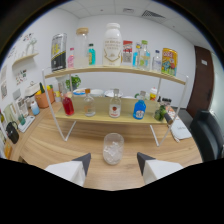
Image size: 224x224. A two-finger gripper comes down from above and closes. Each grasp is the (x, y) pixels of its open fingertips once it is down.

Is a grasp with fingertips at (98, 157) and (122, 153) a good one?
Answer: No

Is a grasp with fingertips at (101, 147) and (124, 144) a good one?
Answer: Yes

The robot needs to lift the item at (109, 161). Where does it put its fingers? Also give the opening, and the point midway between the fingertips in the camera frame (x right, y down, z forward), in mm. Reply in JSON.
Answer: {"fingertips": [[100, 144], [126, 146]], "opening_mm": 85, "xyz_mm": [5, 107, 266]}

